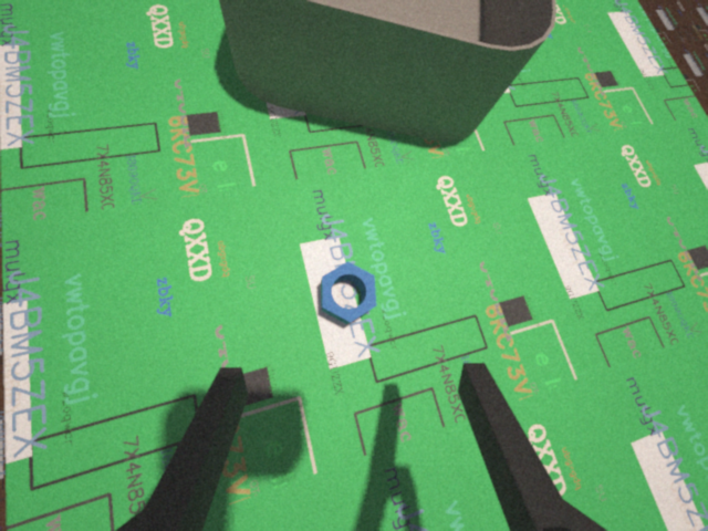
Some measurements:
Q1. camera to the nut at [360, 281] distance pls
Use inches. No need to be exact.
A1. About 8 in from the camera.

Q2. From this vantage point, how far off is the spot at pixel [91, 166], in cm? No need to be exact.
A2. The camera is 20 cm from the spot at pixel [91, 166].

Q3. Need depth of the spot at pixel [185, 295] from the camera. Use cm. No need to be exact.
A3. I'd say 19 cm.

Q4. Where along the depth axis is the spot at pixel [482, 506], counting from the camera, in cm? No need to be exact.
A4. It's roughly 18 cm from the lens.

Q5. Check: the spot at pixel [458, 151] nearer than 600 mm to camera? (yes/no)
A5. Yes.

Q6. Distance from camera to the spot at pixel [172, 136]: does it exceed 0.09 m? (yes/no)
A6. Yes.

